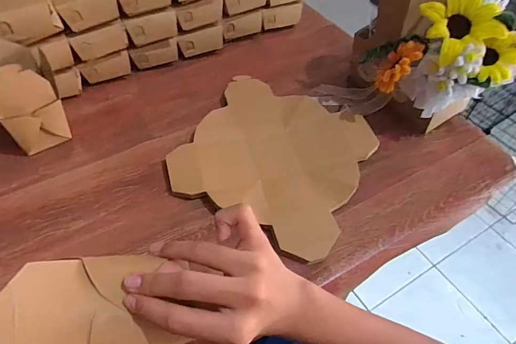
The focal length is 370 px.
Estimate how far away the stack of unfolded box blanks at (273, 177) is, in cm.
54.6
